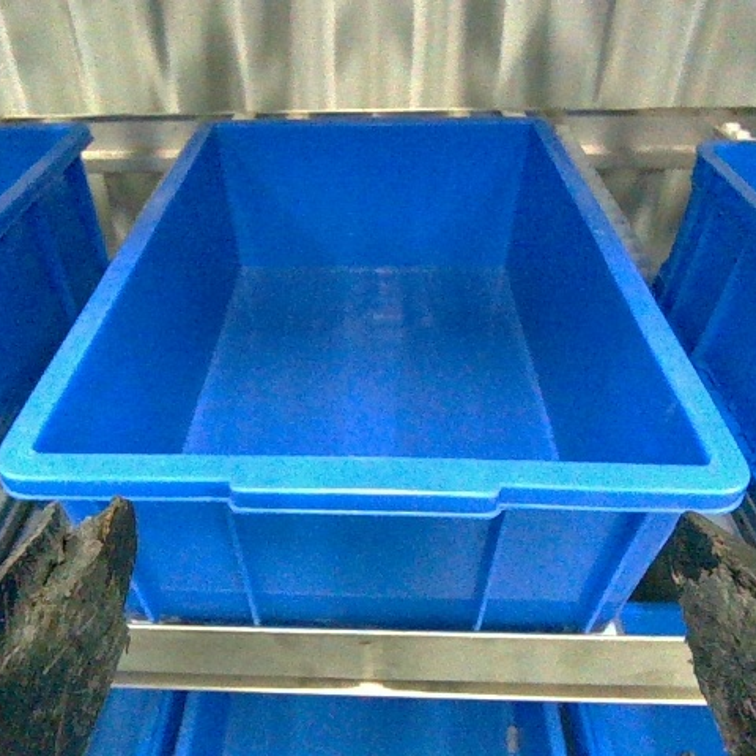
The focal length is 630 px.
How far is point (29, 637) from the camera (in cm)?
7.5
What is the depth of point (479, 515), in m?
0.275
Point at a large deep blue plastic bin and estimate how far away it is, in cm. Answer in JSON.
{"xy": [375, 370], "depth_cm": 61.1}
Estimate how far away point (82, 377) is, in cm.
34.8
